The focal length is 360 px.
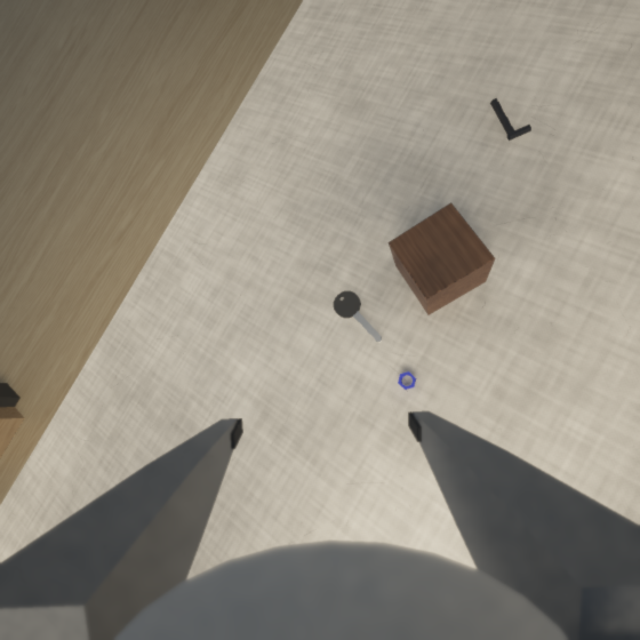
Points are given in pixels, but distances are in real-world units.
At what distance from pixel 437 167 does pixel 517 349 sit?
0.173 metres

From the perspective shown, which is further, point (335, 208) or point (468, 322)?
point (335, 208)

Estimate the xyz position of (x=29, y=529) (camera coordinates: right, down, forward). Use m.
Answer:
(-0.309, 0.223, 0.379)

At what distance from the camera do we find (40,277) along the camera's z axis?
1.770m

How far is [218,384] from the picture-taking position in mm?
345

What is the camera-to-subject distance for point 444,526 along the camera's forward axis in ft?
0.861

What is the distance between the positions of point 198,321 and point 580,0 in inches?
17.94

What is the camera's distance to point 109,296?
1600mm

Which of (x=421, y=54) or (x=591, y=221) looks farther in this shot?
(x=421, y=54)

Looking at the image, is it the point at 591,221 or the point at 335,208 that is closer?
the point at 591,221

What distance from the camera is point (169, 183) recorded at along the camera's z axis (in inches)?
64.18

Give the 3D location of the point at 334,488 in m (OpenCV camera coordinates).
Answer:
(0.012, 0.138, 0.292)

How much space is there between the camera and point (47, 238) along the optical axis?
1.816 metres

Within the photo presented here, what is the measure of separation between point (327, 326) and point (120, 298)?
153.8cm

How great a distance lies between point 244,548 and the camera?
11.99 inches

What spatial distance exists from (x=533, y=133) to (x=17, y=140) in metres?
2.784

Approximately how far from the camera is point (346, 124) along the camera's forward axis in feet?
1.188
